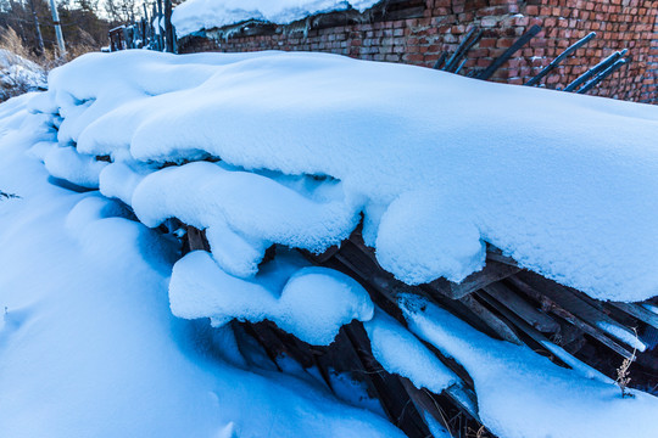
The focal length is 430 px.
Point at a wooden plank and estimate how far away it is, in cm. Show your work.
Location: (580, 307)
Endpoints: (520, 273), (634, 346)
Size in pixels = √((634 - 520)² + (346 - 273)²) = 135 px
Actual size ≈ 50.0 cm
Depth = focal length × actual size / size in pixels = 430 × 50.0 / 135 = 159.3 cm
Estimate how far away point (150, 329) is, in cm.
198.1
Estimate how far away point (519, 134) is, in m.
1.56
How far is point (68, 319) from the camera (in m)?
2.06
